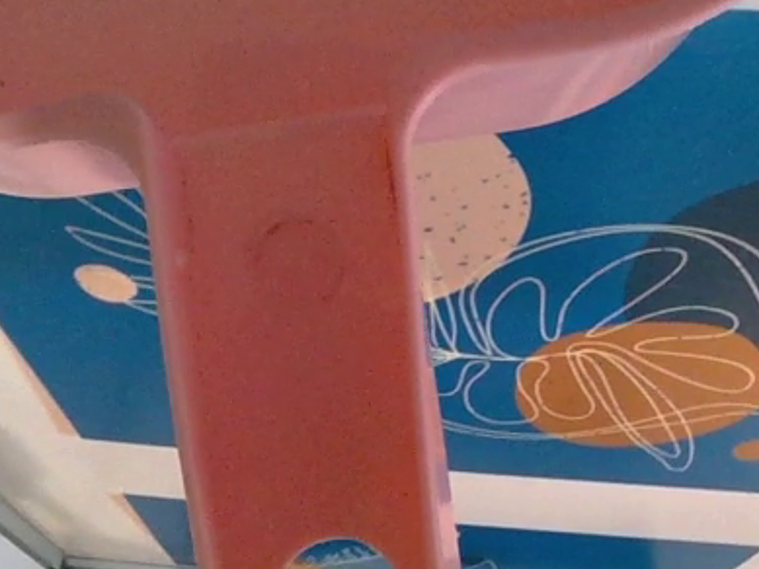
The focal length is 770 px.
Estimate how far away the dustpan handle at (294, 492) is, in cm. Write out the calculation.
Real size ≈ 2.5 cm
Endpoints: (190, 507), (444, 472)
Size in the image = √((444 - 190)² + (507 - 472)²) = 256 px
Distance from the camera = focal length · real size / size in the image = 770 · 2.5 / 256 = 7.5 cm
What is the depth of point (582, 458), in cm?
58.5
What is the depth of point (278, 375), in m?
0.074
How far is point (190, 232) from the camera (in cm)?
7.5
